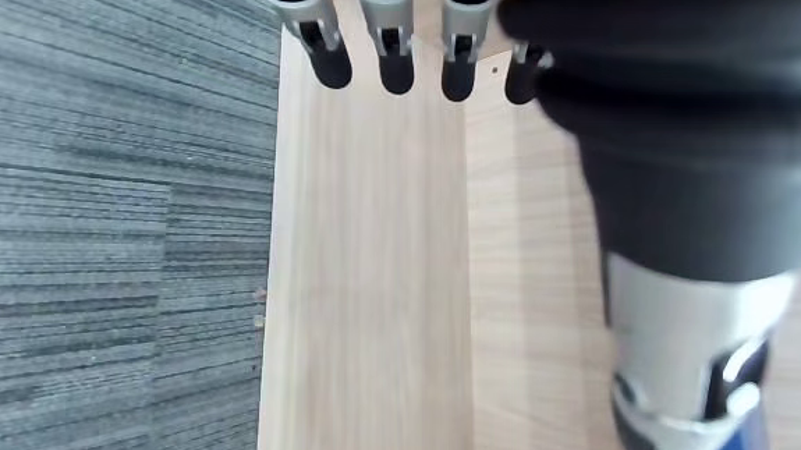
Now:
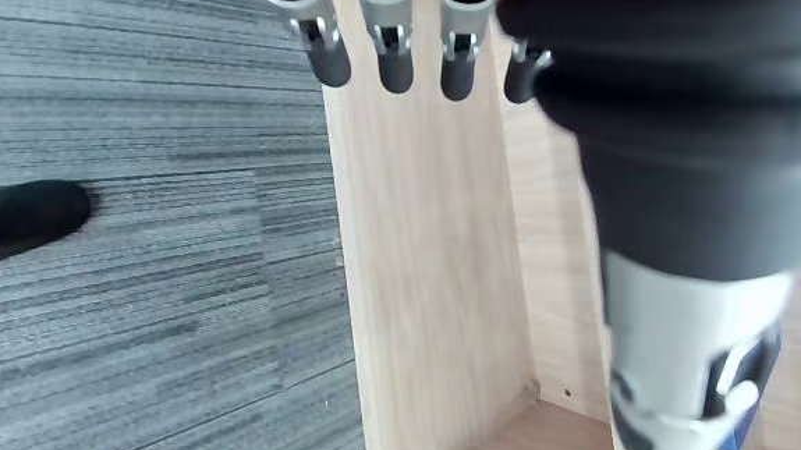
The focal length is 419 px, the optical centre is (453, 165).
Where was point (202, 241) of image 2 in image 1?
[73, 270]
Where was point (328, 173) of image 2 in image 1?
[265, 205]
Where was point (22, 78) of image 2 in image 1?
out of view
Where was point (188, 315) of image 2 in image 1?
[25, 376]
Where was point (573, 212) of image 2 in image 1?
[538, 286]
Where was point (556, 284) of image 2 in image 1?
[511, 371]
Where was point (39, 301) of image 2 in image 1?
out of view
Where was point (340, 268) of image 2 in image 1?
[258, 330]
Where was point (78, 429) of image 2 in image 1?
out of view
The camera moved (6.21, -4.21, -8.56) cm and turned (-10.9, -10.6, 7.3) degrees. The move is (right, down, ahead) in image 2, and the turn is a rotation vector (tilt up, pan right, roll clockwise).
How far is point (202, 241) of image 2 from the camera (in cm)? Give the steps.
Same point in image 1: (73, 270)
Lens distortion: small
Corrected for the turn = (73, 270) rotated by (10.9, 10.6, -7.3) degrees = (213, 216)
Disparity in y = 216 − 241 = -25 px
Pixels from centre = 216 − 165 = 51 px
Depth = (focal length × move down − pixels from centre × move ahead) ÷ disparity = (419 × (-4.21) − 51 × (-8.56)) ÷ (-25) = (-1763.99 − (-436.56)) ÷ (-25) = -1327.43 ÷ (-25) = 53.1 cm
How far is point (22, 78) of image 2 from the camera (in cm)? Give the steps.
Same point in image 1: out of view, so can't triangulate
Estimated depth ≈ 43.5 cm
